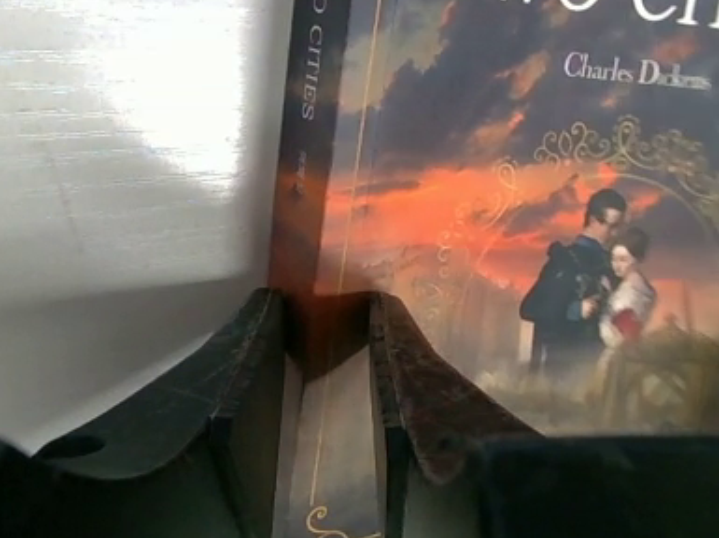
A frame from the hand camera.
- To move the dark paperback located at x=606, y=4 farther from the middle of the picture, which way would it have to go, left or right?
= right
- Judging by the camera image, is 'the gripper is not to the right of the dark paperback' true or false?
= true
